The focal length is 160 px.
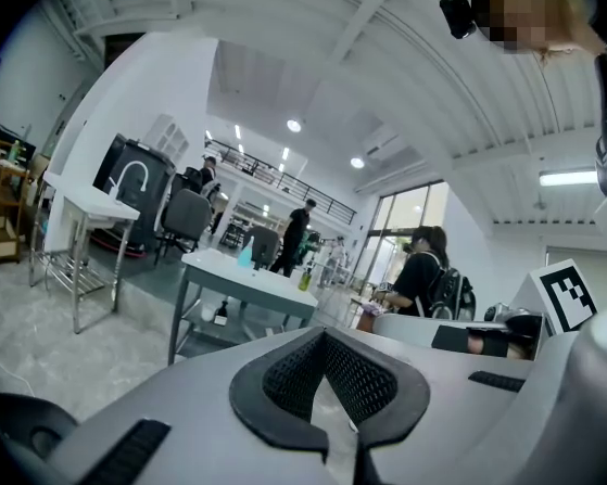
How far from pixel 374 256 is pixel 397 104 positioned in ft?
16.879

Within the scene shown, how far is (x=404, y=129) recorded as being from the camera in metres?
1.390

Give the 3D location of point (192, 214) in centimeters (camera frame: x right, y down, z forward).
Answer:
(-105.5, -27.2, 142.4)

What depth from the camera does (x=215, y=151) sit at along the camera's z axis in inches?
240.64

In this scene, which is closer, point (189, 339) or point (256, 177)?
point (189, 339)

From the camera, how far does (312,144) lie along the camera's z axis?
635.3 centimetres

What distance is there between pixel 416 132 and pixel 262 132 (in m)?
6.551

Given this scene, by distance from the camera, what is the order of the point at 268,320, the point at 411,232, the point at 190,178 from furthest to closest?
the point at 411,232 > the point at 190,178 > the point at 268,320

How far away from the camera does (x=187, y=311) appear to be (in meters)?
0.796

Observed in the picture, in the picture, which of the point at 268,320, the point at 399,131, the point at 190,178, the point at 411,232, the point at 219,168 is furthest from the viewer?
the point at 219,168

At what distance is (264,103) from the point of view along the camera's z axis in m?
5.192

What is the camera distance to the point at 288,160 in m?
7.036

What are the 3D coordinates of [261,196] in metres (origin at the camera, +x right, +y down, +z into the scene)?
(-1.770, -1.895, 6.685)

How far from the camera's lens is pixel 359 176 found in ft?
22.829

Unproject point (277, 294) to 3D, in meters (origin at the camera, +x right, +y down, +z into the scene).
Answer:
(-0.129, 0.253, 0.778)

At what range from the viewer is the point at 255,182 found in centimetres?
636.9

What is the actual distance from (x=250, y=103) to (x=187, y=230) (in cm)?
656.8

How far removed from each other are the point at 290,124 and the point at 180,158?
13.255ft

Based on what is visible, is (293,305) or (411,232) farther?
(411,232)

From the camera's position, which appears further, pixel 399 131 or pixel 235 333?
pixel 399 131

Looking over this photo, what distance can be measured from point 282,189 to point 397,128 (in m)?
5.829

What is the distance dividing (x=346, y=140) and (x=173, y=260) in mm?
6465

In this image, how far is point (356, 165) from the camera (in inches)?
235.07
